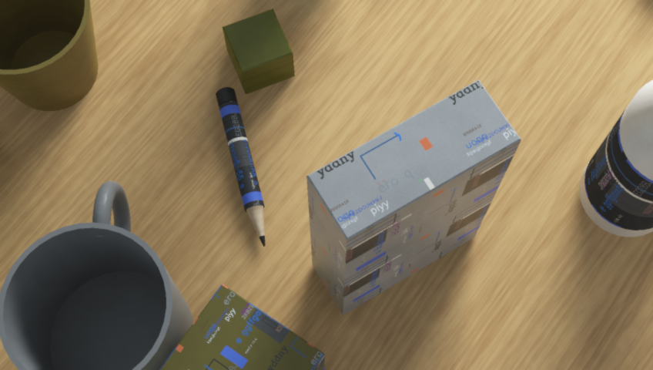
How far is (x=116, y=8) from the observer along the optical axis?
27.24 inches

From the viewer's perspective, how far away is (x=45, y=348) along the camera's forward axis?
1.970 feet

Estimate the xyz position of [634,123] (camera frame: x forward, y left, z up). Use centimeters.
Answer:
(53.7, -16.4, 3.3)

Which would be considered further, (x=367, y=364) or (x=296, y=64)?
(x=296, y=64)

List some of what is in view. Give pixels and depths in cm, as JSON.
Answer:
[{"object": "marker", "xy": [242, 159], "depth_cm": 64.2}, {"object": "box", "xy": [407, 195], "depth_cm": 47.0}]

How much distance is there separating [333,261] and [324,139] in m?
0.14

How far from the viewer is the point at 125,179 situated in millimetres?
651

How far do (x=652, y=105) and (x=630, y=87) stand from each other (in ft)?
0.49

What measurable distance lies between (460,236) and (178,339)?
17.9 cm

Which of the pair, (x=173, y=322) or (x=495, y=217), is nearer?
(x=173, y=322)

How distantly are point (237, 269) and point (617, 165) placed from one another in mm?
237

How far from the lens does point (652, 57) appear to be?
0.68 meters

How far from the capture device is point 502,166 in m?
0.51

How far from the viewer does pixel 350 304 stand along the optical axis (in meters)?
0.60

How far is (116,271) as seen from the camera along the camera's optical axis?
626 mm

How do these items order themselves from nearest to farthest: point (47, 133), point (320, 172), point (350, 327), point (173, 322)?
point (320, 172), point (173, 322), point (350, 327), point (47, 133)

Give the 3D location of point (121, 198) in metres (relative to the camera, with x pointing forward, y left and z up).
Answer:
(0.591, 0.120, -0.008)

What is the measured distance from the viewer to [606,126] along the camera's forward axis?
662 millimetres
